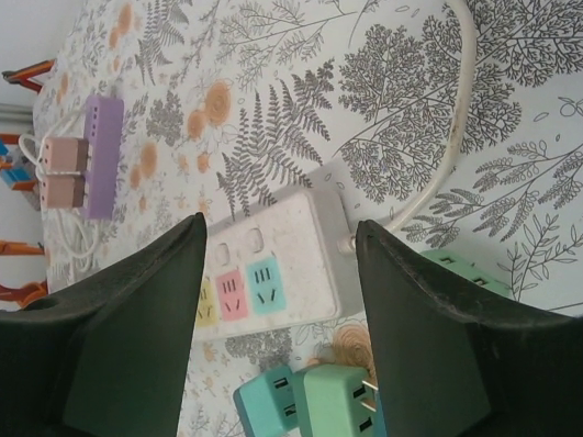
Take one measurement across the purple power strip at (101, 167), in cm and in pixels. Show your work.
True span ≈ 15.8 cm
Edges: (100, 219), (104, 97)
Span in pixels = √((104 - 100)² + (219 - 97)²) = 122 px
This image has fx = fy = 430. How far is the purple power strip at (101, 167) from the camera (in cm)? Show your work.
Distance = focal length × true span / span in pixels = 430 × 15.8 / 122 = 55.7 cm
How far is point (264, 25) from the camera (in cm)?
34.1
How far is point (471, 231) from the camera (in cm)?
21.7
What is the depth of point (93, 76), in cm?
63.3
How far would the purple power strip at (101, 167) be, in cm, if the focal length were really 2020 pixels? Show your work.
Distance = focal length × true span / span in pixels = 2020 × 15.8 / 122 = 261.6 cm
